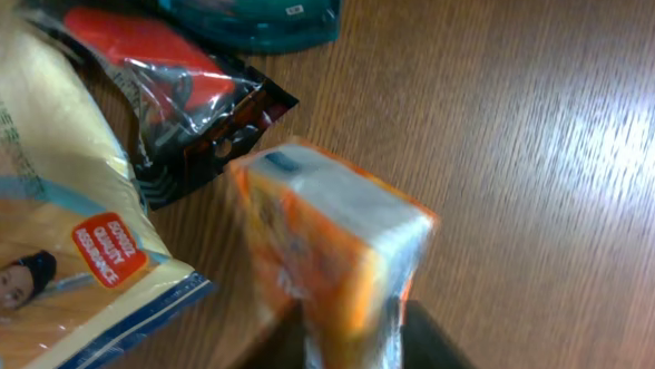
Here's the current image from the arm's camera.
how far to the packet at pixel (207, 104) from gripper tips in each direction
left: 0.068 metres, then up: 0.036 metres, then forward: 0.097 metres
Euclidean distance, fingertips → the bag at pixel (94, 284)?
0.094 metres
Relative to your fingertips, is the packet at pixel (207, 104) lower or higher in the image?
higher
